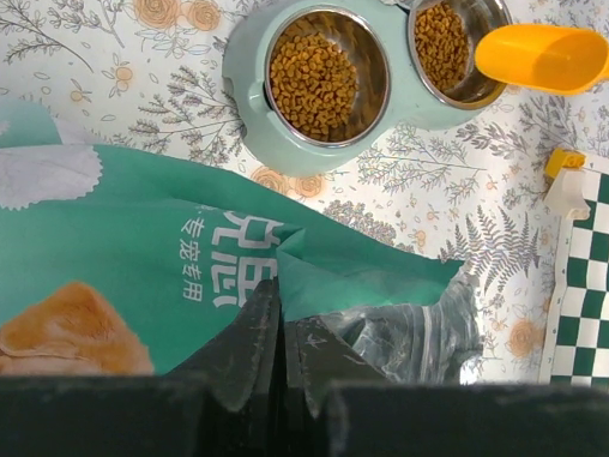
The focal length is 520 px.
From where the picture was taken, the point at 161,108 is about 0.434m away.
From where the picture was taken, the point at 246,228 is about 0.165m away.
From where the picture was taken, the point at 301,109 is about 0.460m away.
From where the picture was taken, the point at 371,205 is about 0.525m away.
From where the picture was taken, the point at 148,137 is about 0.431m away.
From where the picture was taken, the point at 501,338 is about 0.606m away.
